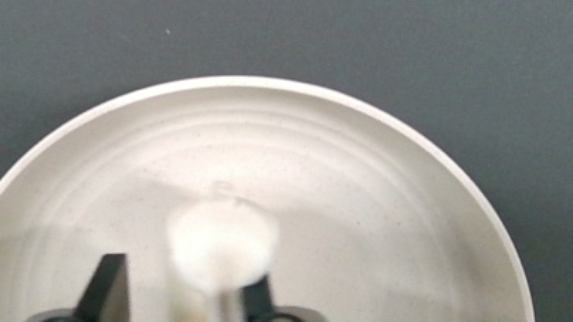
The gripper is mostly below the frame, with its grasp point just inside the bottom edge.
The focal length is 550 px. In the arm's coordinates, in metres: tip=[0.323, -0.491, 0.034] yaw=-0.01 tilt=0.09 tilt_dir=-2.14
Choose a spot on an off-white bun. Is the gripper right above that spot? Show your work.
Off-white bun: at (221, 244)
Going straight down, the gripper lands at: (184, 308)
Error right in the picture: about 0.012 m
Error up in the picture: about 0.020 m
Picture right, in the arm's axes = (cos(yaw), sin(yaw)) = (cos(-0.01), sin(-0.01)) = (1.000, -0.010)
Picture up, in the arm's axes = (-sin(yaw), cos(yaw)) = (0.010, 1.000)
Move = error right * picture right + error up * picture up = 0.012 * (1.000, -0.010) + 0.020 * (0.010, 1.000) = (0.012, 0.020) m
Goal = tip + move = (0.323, -0.491) + (0.012, 0.020) = (0.335, -0.471) m
Distance to move = sqrt(0.012^2 + 0.020^2) = 0.023 m
Lined up (within 0.02 m)? 0.023 >= 0.02, so no
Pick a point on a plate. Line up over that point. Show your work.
Plate: at (328, 152)
Going straight down, the gripper lands at: (184, 308)
Error right in the picture: about 0.047 m
Error up in the picture: about 0.040 m
Picture right, in the arm's axes = (cos(yaw), sin(yaw)) = (cos(-0.01), sin(-0.01)) = (1.000, -0.010)
Picture up, in the arm's axes = (-sin(yaw), cos(yaw)) = (0.010, 1.000)
Move = error right * picture right + error up * picture up = 0.047 * (1.000, -0.010) + 0.040 * (0.010, 1.000) = (0.047, 0.040) m
Goal = tip + move = (0.323, -0.491) + (0.047, 0.040) = (0.370, -0.451) m
Distance to move = sqrt(0.047^2 + 0.040^2) = 0.062 m
Lined up to begin with (within 0.02 m)? 0.062 >= 0.02, so no
